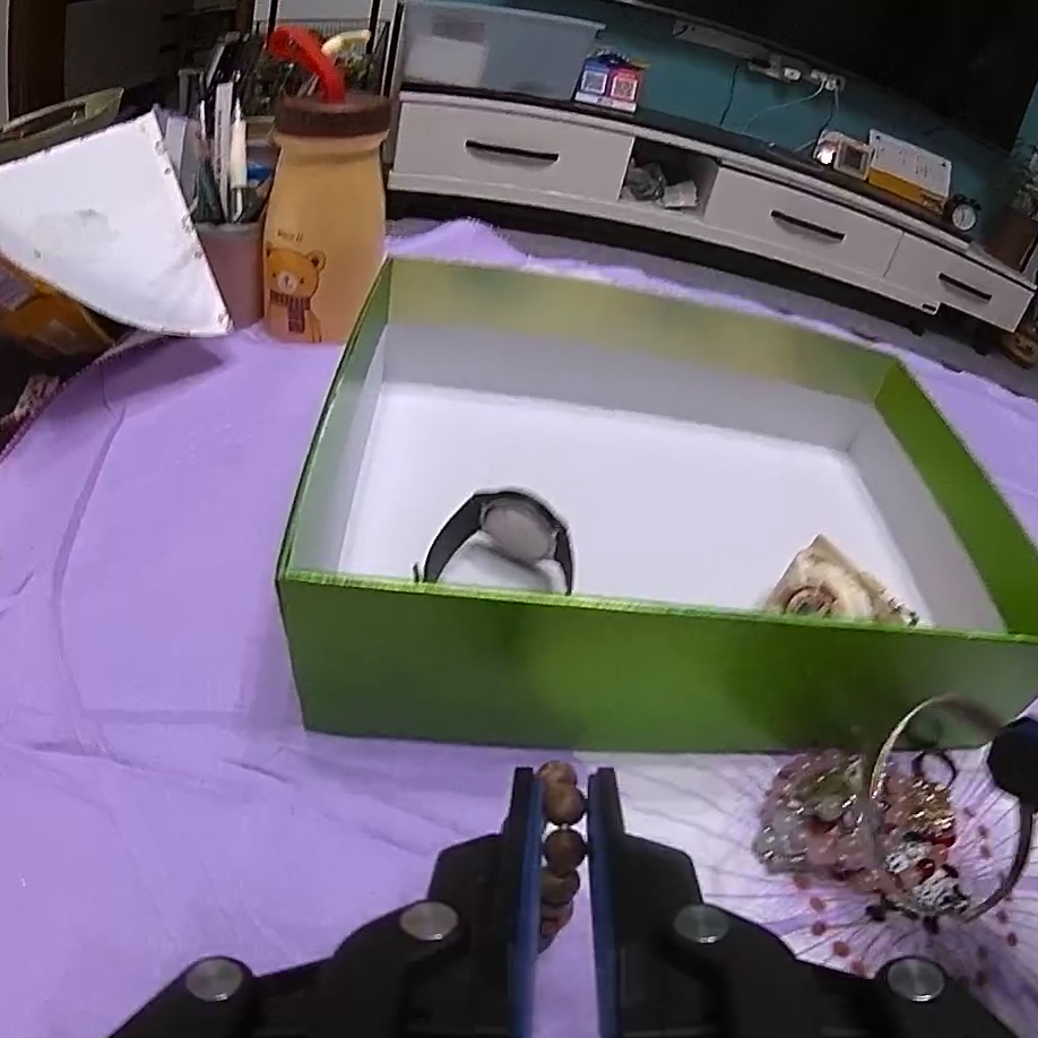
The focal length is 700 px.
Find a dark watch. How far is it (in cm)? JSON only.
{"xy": [518, 524], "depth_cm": 25.5}
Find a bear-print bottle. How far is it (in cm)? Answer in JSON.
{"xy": [323, 223], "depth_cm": 30.6}
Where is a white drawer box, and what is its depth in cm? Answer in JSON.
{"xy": [443, 140], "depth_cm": 144.4}
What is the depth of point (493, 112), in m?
1.394
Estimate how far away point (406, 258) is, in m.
0.283
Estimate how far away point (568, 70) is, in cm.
135.4
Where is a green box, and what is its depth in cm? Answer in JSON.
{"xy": [387, 656], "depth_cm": 17.9}
